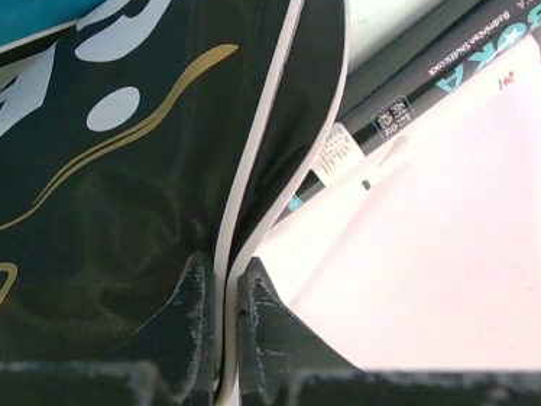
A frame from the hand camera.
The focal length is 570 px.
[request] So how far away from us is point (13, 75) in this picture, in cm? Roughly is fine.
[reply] 29 cm
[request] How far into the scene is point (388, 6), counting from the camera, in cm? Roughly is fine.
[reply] 46 cm
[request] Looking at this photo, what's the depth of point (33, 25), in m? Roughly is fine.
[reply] 0.26 m
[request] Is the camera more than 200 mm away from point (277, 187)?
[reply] No
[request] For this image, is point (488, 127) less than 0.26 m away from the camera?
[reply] No
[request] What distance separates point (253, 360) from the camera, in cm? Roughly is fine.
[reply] 8 cm
